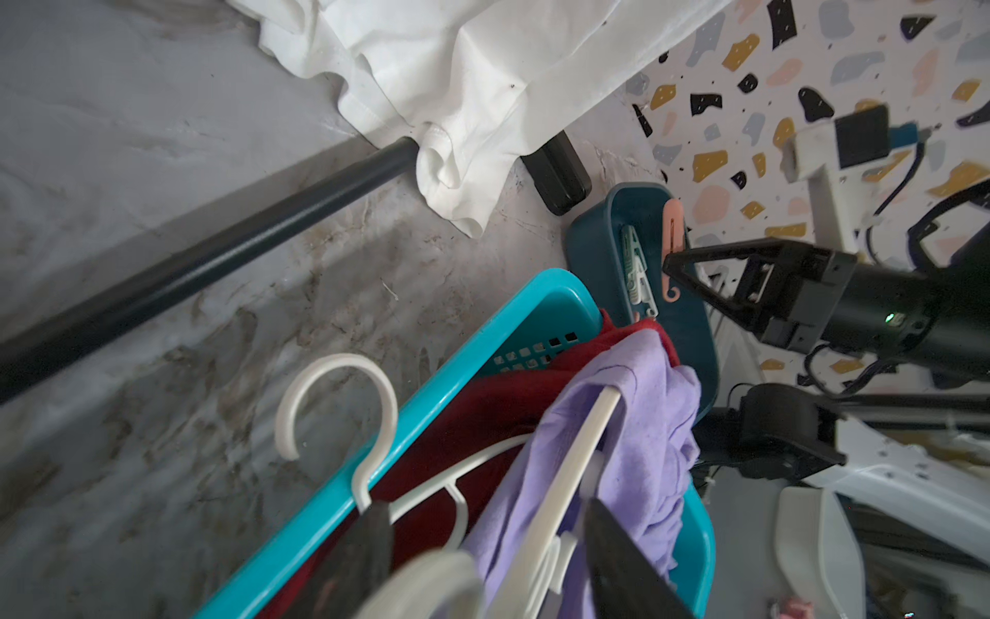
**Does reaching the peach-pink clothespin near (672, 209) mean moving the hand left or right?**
right

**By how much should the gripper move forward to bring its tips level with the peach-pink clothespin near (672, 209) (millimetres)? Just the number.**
260

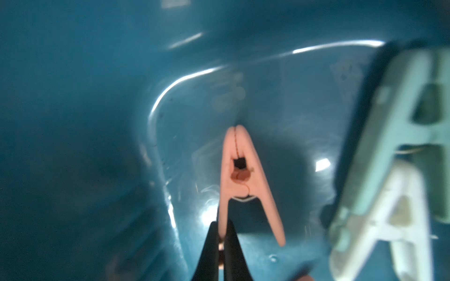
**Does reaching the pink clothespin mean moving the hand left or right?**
right

